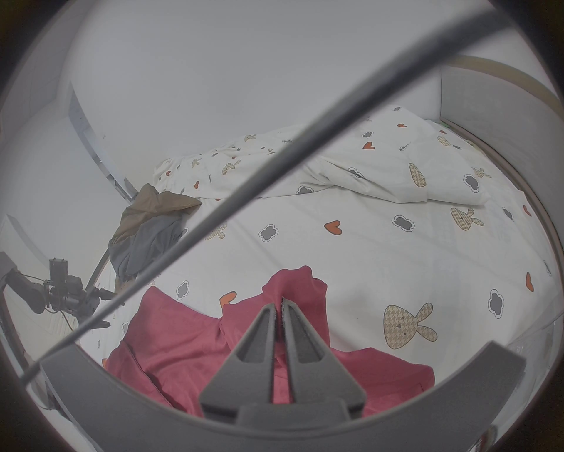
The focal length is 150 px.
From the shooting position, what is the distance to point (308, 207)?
35.7 centimetres

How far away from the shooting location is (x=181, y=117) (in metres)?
0.77

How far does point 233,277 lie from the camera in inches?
11.43

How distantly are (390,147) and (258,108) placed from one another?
70.0 cm

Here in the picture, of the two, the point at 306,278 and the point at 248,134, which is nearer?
the point at 306,278

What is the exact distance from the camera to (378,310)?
0.572ft

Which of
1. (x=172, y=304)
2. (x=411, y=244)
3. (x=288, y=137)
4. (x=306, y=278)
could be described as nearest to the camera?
(x=306, y=278)

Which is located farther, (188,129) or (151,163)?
(151,163)

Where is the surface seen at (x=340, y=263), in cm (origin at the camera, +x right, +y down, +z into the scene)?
(9.9, 6.2, 24.1)

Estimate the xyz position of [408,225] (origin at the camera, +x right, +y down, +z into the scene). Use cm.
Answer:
(24.0, 0.0, 23.7)

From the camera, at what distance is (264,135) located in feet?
2.44

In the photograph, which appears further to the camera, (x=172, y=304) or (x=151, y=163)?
(x=151, y=163)

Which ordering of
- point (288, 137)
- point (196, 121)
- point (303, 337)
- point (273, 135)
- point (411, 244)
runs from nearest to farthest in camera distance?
point (303, 337), point (411, 244), point (288, 137), point (273, 135), point (196, 121)

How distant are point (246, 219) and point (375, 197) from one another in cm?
32.4

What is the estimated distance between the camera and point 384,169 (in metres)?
0.28

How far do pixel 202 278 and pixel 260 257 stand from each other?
5.82 inches

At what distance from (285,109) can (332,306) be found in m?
0.86

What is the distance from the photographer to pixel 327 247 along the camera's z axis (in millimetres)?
269

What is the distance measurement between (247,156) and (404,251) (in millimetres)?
539

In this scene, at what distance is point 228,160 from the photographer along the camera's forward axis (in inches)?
22.46

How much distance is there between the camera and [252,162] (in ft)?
1.52

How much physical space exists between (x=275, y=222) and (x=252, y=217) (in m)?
0.08

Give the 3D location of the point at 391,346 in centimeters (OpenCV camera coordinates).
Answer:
(14.3, 15.5, 13.7)
